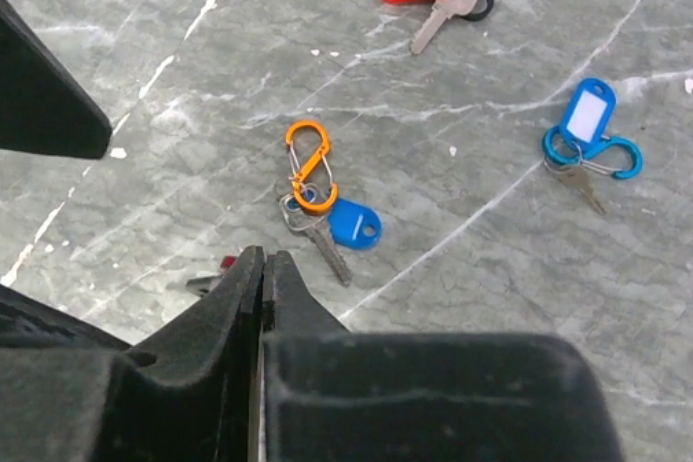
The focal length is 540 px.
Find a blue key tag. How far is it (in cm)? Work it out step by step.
Position in the image: (587, 113)
Edges: (567, 105), (607, 124)
Apparent span = √((607 − 567)² + (124 − 105)²) = 44 px
Real span ≈ 2.3 cm
Distance from the camera = focal length × real span ÷ apparent span = 540 × 2.3 ÷ 44 = 28.2 cm
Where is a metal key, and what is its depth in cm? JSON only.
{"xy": [459, 3], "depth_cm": 30.4}
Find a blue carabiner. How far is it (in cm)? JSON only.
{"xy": [605, 143], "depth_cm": 28.1}
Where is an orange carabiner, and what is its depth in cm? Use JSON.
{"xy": [300, 171], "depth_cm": 27.6}
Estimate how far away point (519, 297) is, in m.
0.27
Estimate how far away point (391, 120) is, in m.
0.29
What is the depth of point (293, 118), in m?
0.29
